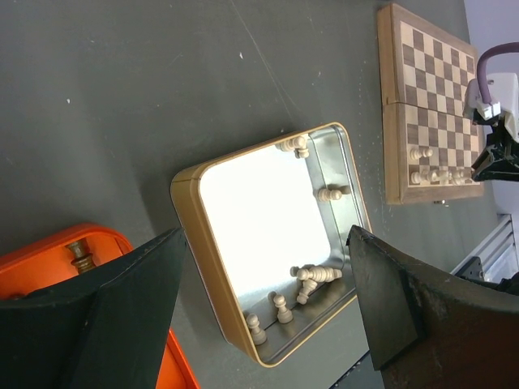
To hold on to the part of the orange tray at column 40, row 265 with a single half-width crop, which side should I cut away, left or right? -> Right.
Is the horizontal gap from the orange tray at column 40, row 265 to the left edge bigger than half the image width? -> No.
